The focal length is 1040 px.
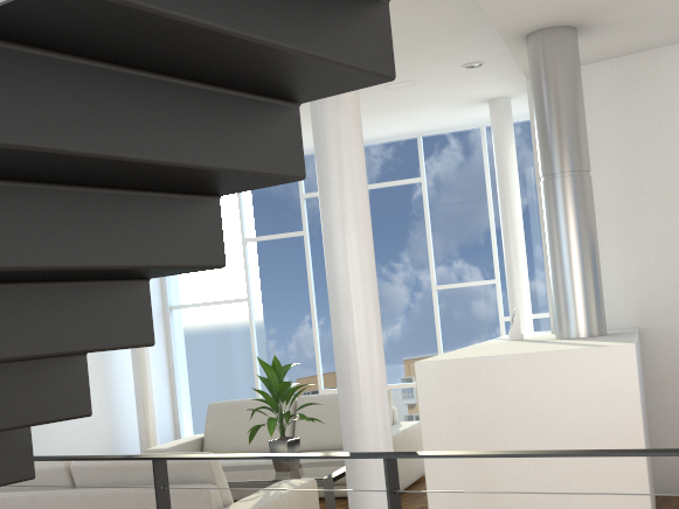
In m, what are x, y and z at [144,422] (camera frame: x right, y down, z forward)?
(-1.47, 1.26, 7.69)

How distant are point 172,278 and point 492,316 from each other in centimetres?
274

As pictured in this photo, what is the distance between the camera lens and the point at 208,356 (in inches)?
342

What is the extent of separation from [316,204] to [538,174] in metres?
3.19

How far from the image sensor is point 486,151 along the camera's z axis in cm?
809

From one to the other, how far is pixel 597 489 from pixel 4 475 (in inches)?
76.6

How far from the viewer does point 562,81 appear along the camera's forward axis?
4591 mm

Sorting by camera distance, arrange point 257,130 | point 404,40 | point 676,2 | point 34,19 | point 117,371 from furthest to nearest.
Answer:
point 117,371, point 404,40, point 676,2, point 257,130, point 34,19

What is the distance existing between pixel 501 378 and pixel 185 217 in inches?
65.1

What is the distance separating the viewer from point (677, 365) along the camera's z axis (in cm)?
515

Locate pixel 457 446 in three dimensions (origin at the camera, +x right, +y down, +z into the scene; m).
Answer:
(0.41, 0.68, 3.62)

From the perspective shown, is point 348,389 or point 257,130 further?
point 348,389

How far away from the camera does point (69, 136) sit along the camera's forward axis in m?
1.71

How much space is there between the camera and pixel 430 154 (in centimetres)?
823

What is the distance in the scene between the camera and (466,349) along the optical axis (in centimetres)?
441

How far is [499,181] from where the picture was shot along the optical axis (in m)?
7.02

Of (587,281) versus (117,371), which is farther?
(117,371)

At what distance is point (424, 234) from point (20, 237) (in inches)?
254

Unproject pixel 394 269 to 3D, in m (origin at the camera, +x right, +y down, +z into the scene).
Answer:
(0.43, 0.12, 8.28)

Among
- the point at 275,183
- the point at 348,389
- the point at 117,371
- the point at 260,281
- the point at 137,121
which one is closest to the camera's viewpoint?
the point at 137,121

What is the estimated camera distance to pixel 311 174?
8503mm

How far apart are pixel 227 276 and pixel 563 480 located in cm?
547

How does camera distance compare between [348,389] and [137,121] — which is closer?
[137,121]
